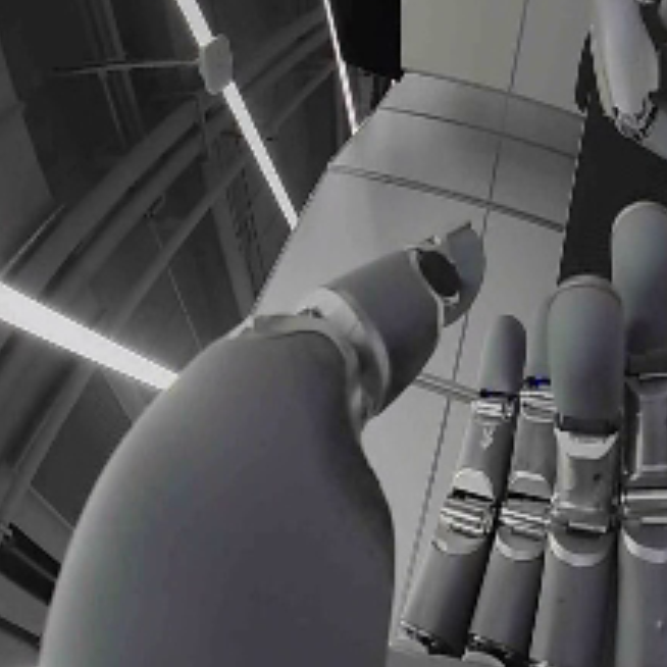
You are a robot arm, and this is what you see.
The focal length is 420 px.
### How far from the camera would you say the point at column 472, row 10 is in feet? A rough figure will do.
5ft

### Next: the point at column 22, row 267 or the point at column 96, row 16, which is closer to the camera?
the point at column 22, row 267

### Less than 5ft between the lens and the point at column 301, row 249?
no

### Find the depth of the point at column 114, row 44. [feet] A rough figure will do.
7ft

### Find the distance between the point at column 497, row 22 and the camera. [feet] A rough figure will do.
5ft

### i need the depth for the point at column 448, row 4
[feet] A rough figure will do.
6ft

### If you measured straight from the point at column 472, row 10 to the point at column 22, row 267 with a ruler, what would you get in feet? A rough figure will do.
7ft

